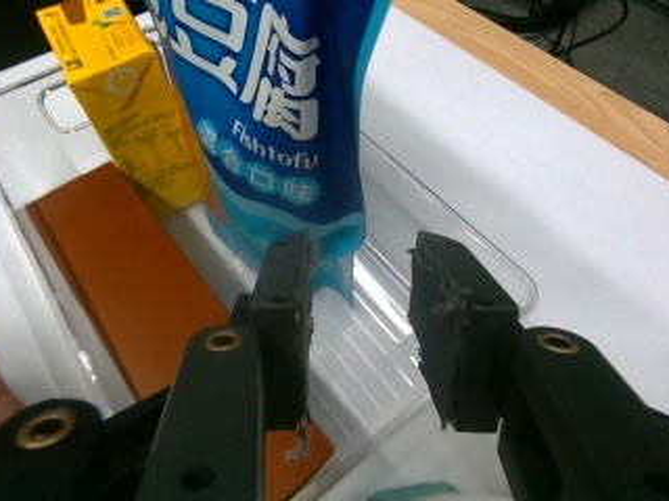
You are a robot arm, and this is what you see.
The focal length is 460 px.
I'd like the distance from the camera to point column 199, row 253. No need to be exact. Tell me briefly. Point column 199, row 253 is at a depth of 273 millimeters.
what depth is the tall blue fish-tofu pouch located at column 279, row 115 at
No need to be exact. Use a full sentence. The tall blue fish-tofu pouch located at column 279, row 115 sits 143 millimeters from the camera.
How far does point column 231, row 176 lie from the point of view of this shot? No need to be exact. Use a full sentence. Looking through the camera, point column 231, row 176 is about 184 millimeters away.
The yellow carton located at column 126, row 103 or point column 661, row 241: which one is farther away from the camera? Use a full sentence. Ranking the yellow carton located at column 126, row 103 and point column 661, row 241 by depth, the farther comes out as point column 661, row 241.
Depth to point column 571, row 142, please. No need to be exact. Use a full sentence. The camera is separated from point column 571, row 142 by 323 millimeters.
I want to know how far point column 312, row 161 is from the camera. No need to be exact. Use a full sentence. Point column 312, row 161 appears at a camera distance of 155 millimeters.
does point column 337, row 176 sit further than 100 millimeters away from the lens Yep
How far does point column 272, row 130 lie from the point of view of this shot? No need to be exact. Tell me briefly. The depth at point column 272, row 130 is 148 millimeters.
